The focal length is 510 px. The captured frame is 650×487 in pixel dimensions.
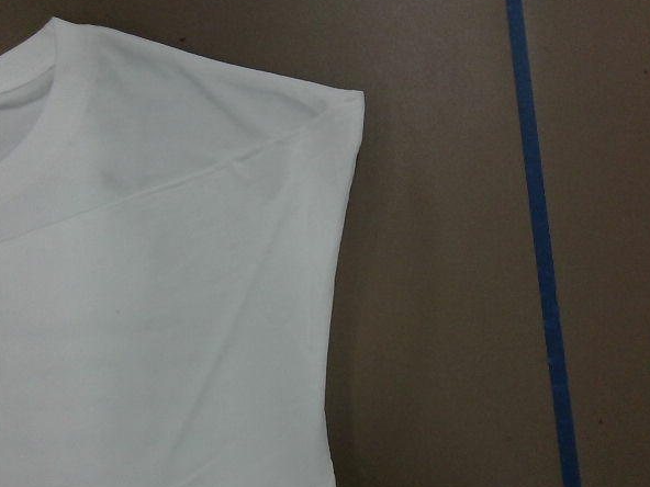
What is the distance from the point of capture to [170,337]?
1.030 feet

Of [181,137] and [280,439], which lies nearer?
[280,439]

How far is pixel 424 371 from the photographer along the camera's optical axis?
0.304 meters

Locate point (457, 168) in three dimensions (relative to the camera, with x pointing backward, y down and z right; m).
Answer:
(-0.315, -0.047, 0.082)

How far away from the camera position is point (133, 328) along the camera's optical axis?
31.6 centimetres

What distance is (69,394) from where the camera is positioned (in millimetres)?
315

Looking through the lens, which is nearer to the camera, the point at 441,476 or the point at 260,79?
the point at 441,476

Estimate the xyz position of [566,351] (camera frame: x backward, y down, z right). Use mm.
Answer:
(-300, 64, 143)

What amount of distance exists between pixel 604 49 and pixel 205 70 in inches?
9.94

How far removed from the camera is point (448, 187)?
0.314m

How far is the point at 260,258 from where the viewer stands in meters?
0.314

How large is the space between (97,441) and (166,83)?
0.229 metres

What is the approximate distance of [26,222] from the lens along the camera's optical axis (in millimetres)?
328

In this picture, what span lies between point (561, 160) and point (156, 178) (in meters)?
0.253

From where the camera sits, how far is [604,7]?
318 millimetres

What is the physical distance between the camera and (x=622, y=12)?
0.317 metres

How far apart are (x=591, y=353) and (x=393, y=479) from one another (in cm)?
13.9

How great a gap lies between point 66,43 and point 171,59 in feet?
0.232

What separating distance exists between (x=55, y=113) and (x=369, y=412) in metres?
0.278

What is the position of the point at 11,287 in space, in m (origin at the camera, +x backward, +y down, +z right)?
(-0.323, 0.028, -0.199)
